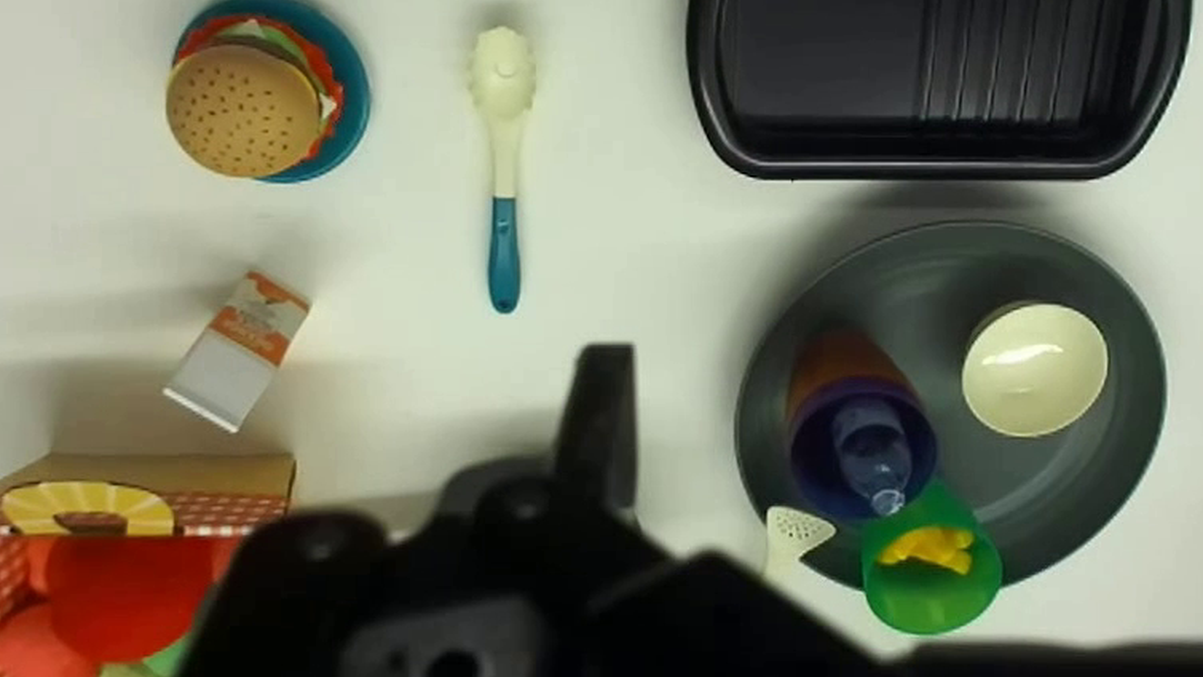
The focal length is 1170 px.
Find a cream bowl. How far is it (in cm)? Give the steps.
Location: (1033, 371)
Opposite edges: (961, 369), (1112, 369)
Size in pixels = 1112 - 961 = 151 px
Physical size ≈ 8.5 cm
Distance = focal length * physical size / size in pixels = 1170 * 8.5 / 151 = 65.9 cm
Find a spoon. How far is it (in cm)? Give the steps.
Location: (503, 136)
Opposite edges: (502, 24), (502, 312)
Size in pixels = 312 - 24 = 288 px
Physical size ≈ 16.1 cm
Distance = focal length * physical size / size in pixels = 1170 * 16.1 / 288 = 65.4 cm
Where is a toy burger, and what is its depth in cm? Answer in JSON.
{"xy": [246, 109], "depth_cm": 54.5}
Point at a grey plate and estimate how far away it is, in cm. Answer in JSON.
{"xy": [1072, 486], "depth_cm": 71.6}
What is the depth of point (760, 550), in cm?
74.3
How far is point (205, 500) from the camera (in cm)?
62.6
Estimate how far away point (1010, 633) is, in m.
0.787
